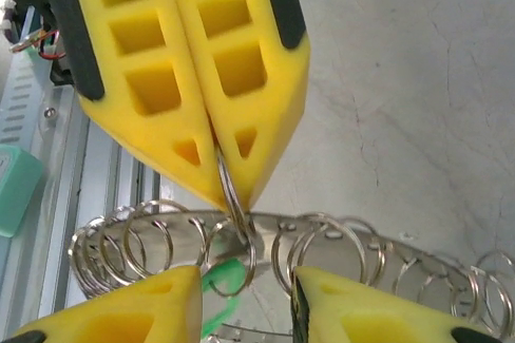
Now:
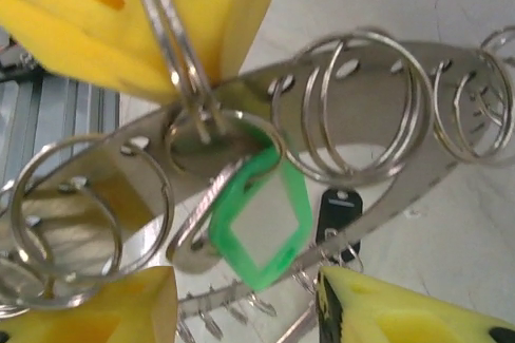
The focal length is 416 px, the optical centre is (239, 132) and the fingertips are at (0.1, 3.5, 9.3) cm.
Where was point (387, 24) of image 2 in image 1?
[403, 63]
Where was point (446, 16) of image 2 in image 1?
[457, 61]
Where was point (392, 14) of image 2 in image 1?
[408, 53]
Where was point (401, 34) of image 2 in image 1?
[414, 74]
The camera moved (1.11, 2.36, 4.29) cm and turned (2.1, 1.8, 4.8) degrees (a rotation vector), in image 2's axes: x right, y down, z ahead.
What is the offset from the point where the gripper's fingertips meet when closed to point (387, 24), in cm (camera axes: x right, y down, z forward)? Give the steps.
Match in image 1: (403, 63)
Lens distortion: small
With the camera's turn undone = (403, 63) rotated by (-2.1, -1.8, -4.8) degrees = (382, 67)
Disparity in y = 67 - 24 = 43 px
Pixels from centre = 67 - 132 = -65 px
Depth = (focal length · move down - pixels from centre · move ahead) / disparity = (416 · 2.36 - (-65) · 4.29) / 43 = (981.76 - (-278.85)) / 43 = 1260.61 / 43 = 29.3 cm
Right of the camera = (x - centre x) · depth / focal length = (387 - 239) · 29.3 / 416 = 10.4 cm
Down from the camera = (y - centre y) · depth / focal length = (24 - 132) · 29.3 / 416 = -7.6 cm
From the fingertips = (right, down, depth) - fingertips = (10.4, -7.6, 29.3) - (0.1, 3.5, 9.3) = (10.3, -11.1, 20.0) cm
If I closed now, would that point be between the fingertips? no
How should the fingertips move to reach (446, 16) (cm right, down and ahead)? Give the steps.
Match in image 1: (457, 61)
Lens distortion: small
With the camera's turn undone = (457, 61) rotated by (-2.1, -1.8, -4.8) degrees = (433, 61)
Disparity in y = 61 - 16 = 45 px
Pixels from centre = 61 - 132 = -71 px
Depth = (focal length · move down - pixels from centre · move ahead) / disparity = (416 · 2.36 - (-71) · 4.29) / 45 = (981.76 - (-304.59)) / 45 = 1286.35 / 45 = 28.6 cm
Right of the camera ≈ 14.3 cm
Down from the camera ≈ -8.1 cm
From the fingertips = (right, down, depth) - fingertips = (14.3, -8.1, 28.6) - (0.1, 3.5, 9.3) = (14.2, -11.6, 19.3) cm
If I closed now, would that point be between the fingertips? no
